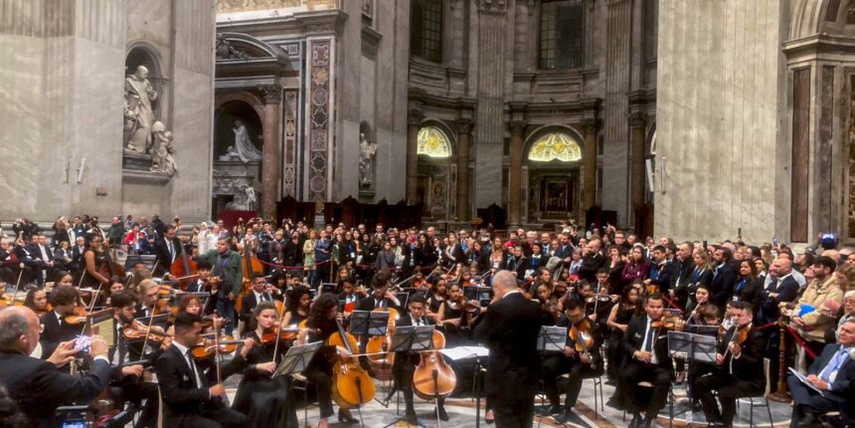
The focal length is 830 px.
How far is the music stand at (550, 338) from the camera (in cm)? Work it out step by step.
Edge pixels: (537, 338), (567, 338)
True span ≈ 30.8 cm
Span in the image = 567 - 537 = 30 px
Depth = focal length * true span / span in the image = 830 * 30.8 / 30 = 852.1 cm
